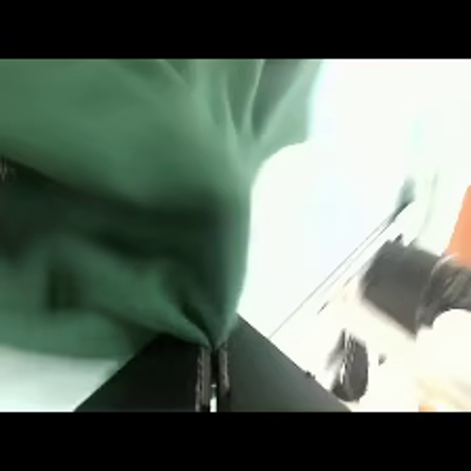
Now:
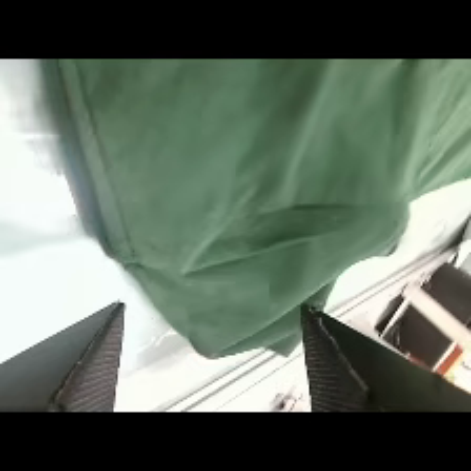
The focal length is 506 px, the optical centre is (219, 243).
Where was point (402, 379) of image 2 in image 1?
on the gripper
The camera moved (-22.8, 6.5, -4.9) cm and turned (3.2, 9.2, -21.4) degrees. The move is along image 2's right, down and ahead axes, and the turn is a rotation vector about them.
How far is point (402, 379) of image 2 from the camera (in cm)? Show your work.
In image 1: it moves with the camera, so can't triangulate
Depth ≈ 8.2 cm
